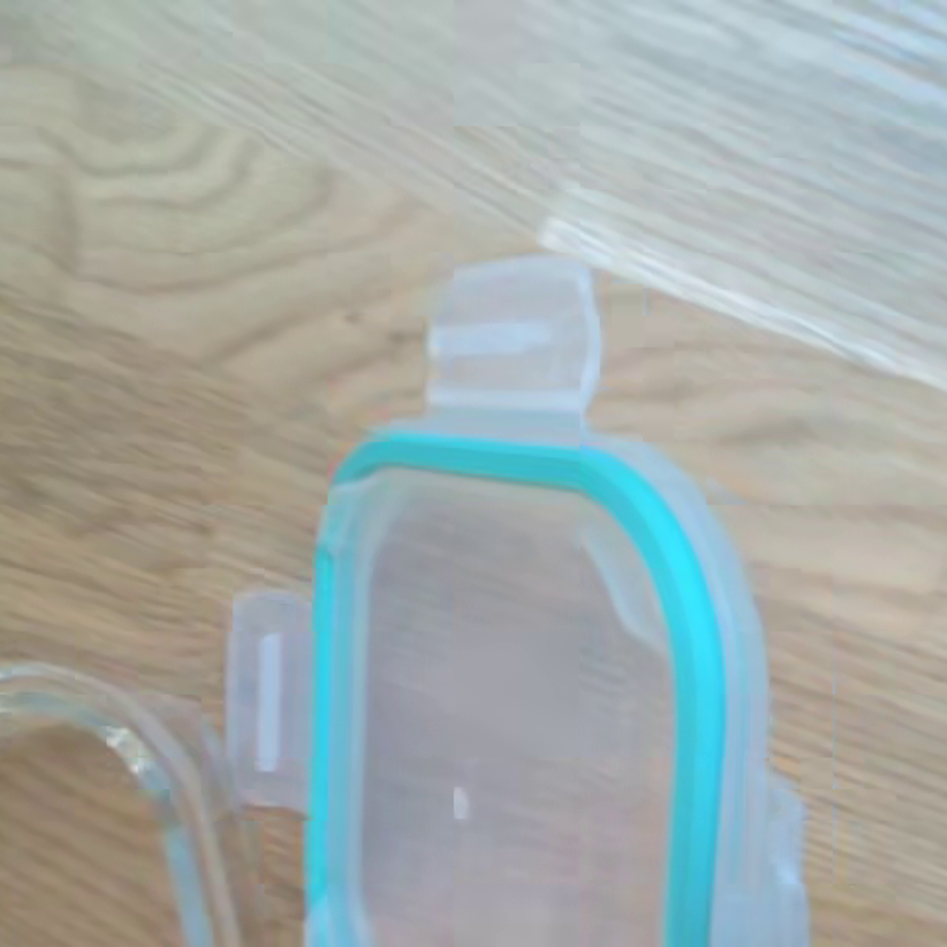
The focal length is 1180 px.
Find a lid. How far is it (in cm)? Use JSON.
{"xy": [539, 774], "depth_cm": 26.0}
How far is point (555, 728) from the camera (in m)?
0.26
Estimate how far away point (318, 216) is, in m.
0.26
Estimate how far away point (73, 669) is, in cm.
27.9
